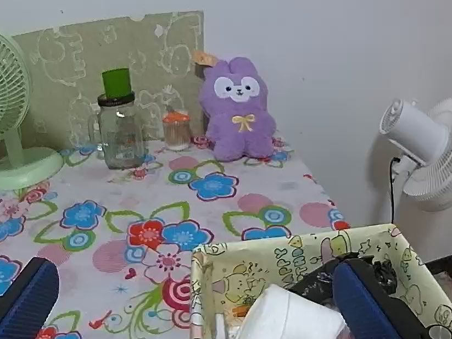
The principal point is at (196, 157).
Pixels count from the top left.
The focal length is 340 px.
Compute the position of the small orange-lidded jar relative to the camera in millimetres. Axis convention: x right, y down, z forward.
(-37, -73, 684)

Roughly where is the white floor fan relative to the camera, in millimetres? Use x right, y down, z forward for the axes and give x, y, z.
(553, -33, 619)

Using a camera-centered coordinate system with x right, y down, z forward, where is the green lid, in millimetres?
(-139, -149, 587)

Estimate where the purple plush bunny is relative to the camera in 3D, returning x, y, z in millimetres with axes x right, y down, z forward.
(83, -109, 636)

